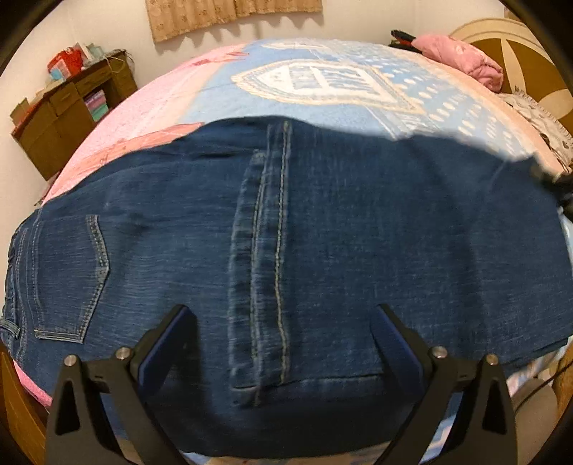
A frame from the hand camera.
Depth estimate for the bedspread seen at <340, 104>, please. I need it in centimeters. 26.1 cm
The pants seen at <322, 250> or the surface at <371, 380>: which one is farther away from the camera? the pants seen at <322, 250>
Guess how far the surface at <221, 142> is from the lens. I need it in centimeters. 17.3 cm
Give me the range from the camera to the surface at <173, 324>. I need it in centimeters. 8.2 cm
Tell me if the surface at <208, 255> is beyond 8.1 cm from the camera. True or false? true
